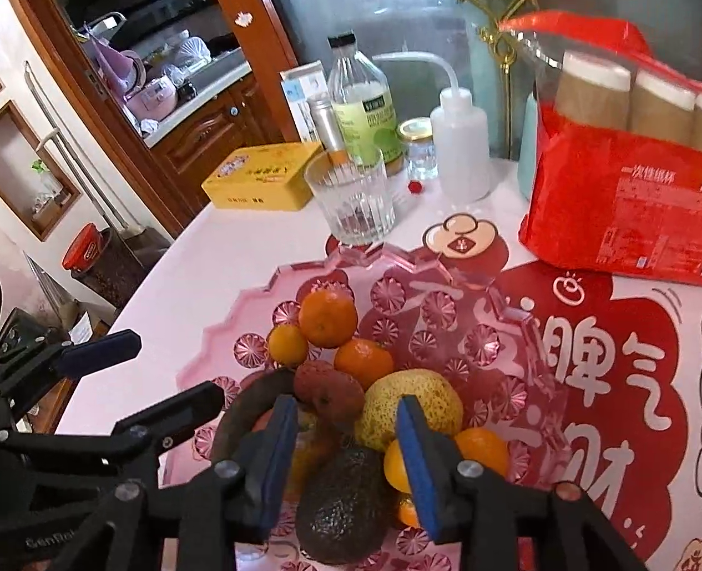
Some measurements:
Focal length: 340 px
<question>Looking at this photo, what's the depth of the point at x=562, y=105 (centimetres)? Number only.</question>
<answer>18.2</answer>
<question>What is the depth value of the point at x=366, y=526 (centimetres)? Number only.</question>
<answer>15.3</answer>
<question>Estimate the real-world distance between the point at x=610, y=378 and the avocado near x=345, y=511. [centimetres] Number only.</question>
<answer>23.3</answer>
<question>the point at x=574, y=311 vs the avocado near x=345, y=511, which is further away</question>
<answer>point at x=574, y=311</answer>
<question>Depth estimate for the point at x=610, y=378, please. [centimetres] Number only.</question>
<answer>21.3</answer>
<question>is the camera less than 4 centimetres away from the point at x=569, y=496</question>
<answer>no</answer>
